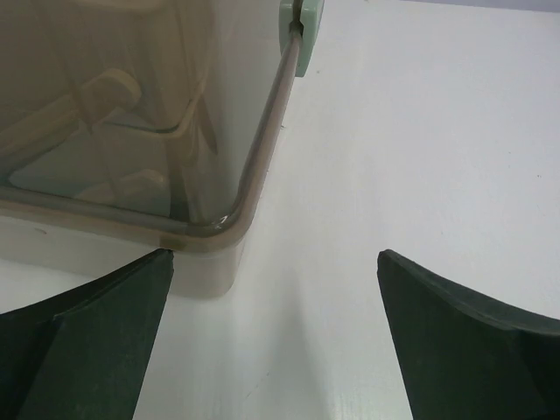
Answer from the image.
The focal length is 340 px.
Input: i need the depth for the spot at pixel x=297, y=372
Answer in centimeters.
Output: 21.1 centimeters, roughly.
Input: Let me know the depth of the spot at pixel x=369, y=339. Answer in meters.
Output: Maybe 0.226 meters.
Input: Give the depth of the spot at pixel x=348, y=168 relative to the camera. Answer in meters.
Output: Roughly 0.311 meters from the viewpoint.
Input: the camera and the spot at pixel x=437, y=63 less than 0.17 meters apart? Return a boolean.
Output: False
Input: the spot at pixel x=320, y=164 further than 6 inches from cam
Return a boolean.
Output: True
